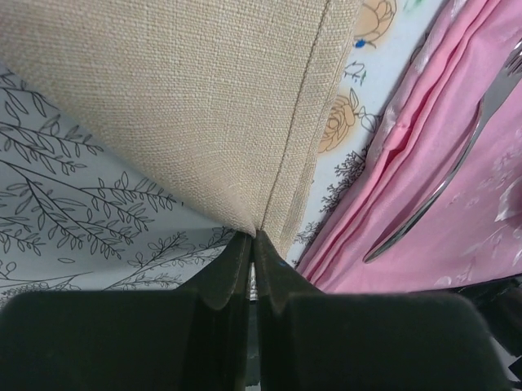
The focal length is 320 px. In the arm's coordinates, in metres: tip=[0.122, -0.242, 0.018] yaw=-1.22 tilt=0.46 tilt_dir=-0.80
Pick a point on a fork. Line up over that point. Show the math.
Fork: at (508, 77)
Where the gripper would land: (250, 235)
Gap right in the image ≈ 0.126 m
Gap up in the image ≈ 0.059 m
Image right, in the arm's axes = (cos(yaw), sin(yaw)) = (cos(-1.22), sin(-1.22)) = (0.344, -0.939)
Image up, in the arm's axes = (-sin(yaw), cos(yaw)) = (0.939, 0.344)
Move = gap right × image right + gap up × image up = 0.126 × (0.344, -0.939) + 0.059 × (0.939, 0.344) = (0.099, -0.098) m
Target = tip + move = (0.122, -0.242) + (0.099, -0.098) = (0.221, -0.340) m
Distance to move = √(0.099² + (-0.098)²) = 0.139 m
Already lined up (within 0.02 m)? 0.139 ≥ 0.02, so no
